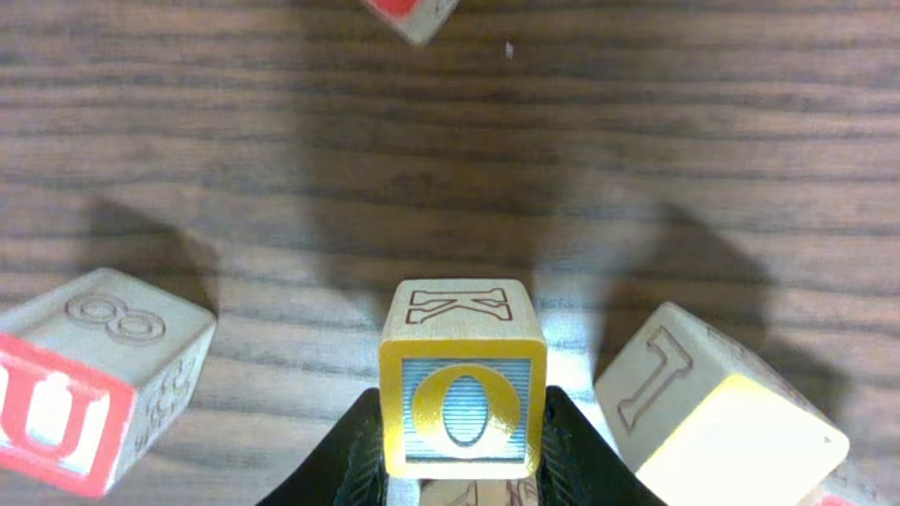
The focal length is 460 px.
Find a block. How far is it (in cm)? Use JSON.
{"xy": [464, 346], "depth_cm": 7.8}
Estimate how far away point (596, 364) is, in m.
0.113
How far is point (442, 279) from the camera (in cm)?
10.7
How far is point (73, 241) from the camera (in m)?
0.107
